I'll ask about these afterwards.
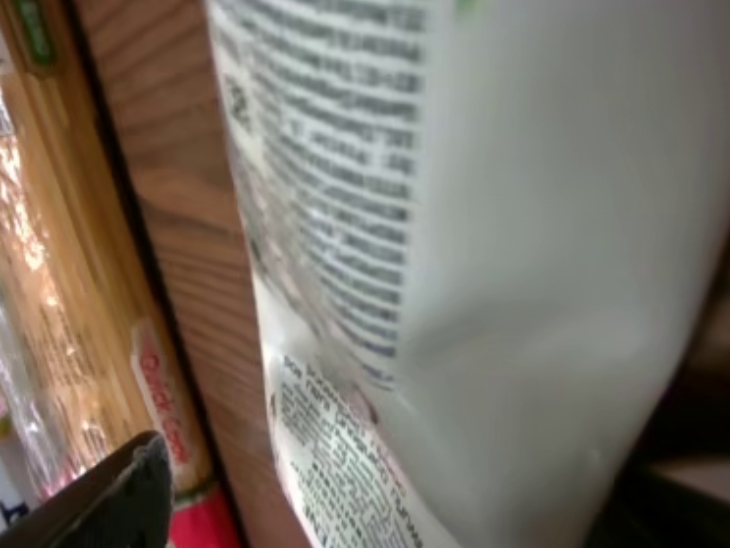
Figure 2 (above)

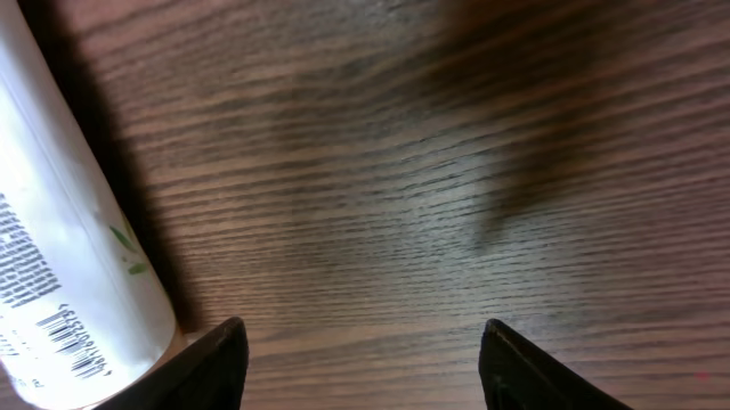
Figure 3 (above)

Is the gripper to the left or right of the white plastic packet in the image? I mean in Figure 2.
Left
